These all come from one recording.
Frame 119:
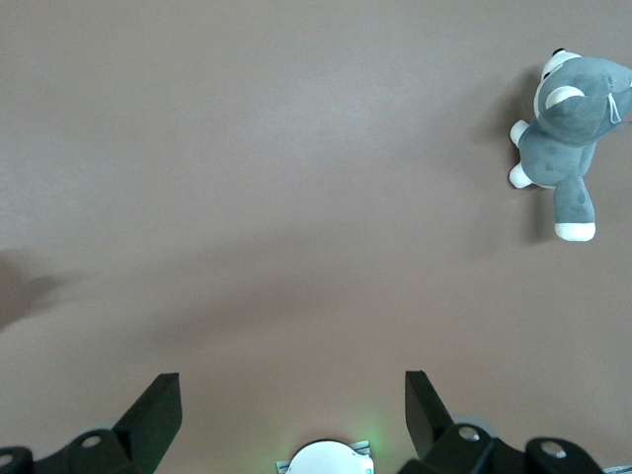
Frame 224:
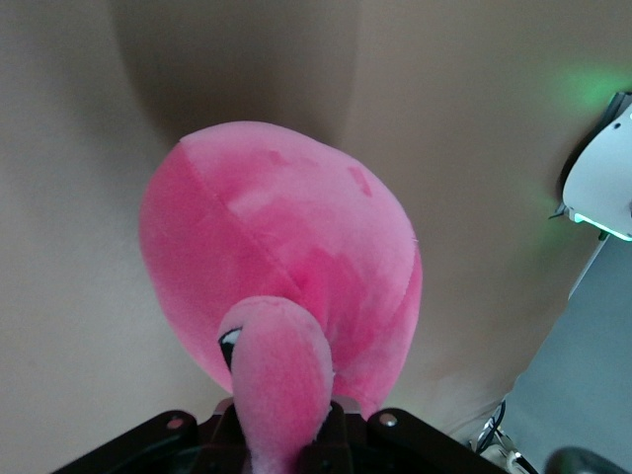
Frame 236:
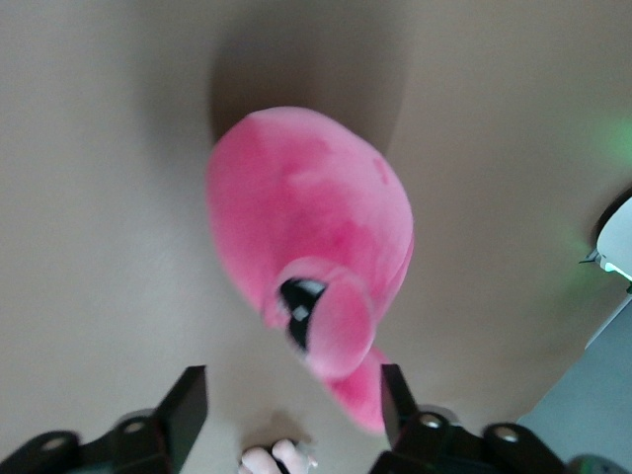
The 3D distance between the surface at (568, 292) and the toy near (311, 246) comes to 0.622 m.
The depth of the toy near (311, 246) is 0.194 m.
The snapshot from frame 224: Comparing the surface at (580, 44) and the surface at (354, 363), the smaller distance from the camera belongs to the surface at (354, 363).
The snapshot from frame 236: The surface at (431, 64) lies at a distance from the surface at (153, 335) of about 0.394 m.
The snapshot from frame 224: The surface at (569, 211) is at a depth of 0.546 m.
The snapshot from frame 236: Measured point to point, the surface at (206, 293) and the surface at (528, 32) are 0.390 m apart.
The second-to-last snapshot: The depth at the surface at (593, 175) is 0.484 m.
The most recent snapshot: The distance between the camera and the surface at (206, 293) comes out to 0.410 m.
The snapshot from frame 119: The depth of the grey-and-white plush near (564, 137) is 0.529 m.
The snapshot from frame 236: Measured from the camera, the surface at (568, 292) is 0.639 m away.
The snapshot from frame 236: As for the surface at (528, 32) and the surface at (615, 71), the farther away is the surface at (615, 71).
